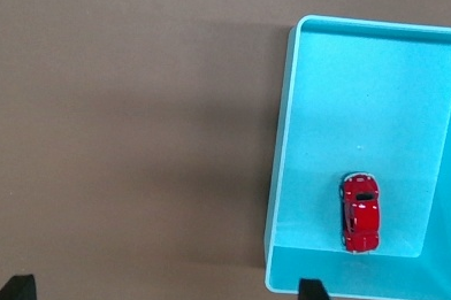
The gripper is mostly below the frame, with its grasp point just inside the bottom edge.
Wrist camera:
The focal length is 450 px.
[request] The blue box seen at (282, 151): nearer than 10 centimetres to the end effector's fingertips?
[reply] nope
